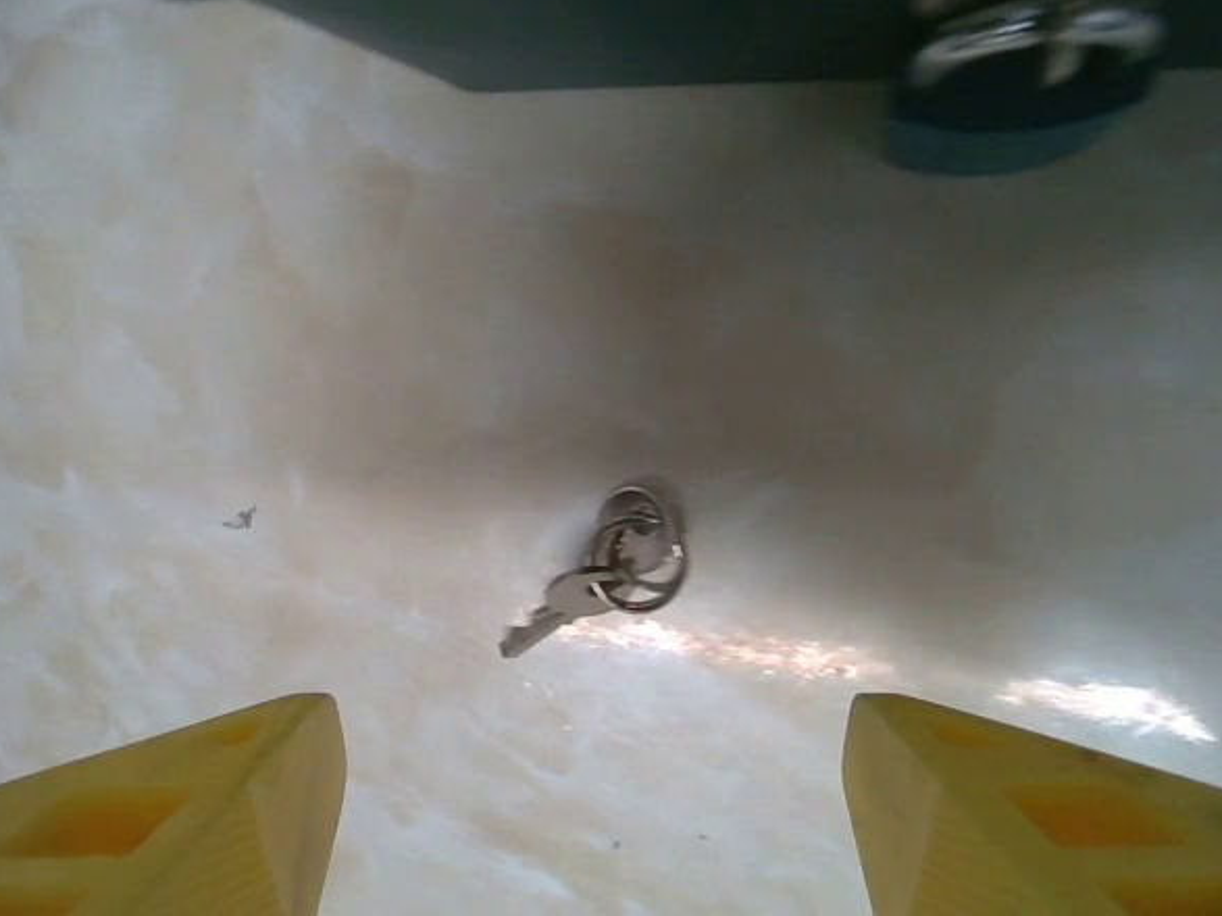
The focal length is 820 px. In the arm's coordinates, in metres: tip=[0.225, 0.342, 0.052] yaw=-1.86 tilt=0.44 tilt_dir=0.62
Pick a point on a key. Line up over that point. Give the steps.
Key: pixel (573, 598)
Where the gripper would land: (684, 595)
Error right in the picture ≈ -0.020 m
Error up in the picture ≈ -0.003 m
Picture right, in the arm's axes = (cos(yaw), sin(yaw)) = (cos(-1.86), sin(-1.86)) = (-0.285, -0.958)
Picture up, in the arm's axes = (-sin(yaw), cos(yaw)) = (0.958, -0.285)
Move = error right * picture right + error up * picture up = -0.020 * (-0.285, -0.958) + (-0.003) * (0.958, -0.285) = (0.003, 0.020) m
New position = tip + move = (0.225, 0.342) + (0.003, 0.020) = (0.228, 0.362) m
Distance to move = sqrt(0.003^2 + 0.020^2) = 0.02022 m
Lined up before moving (within 0.02 m)? 0.02022 >= 0.02, so no
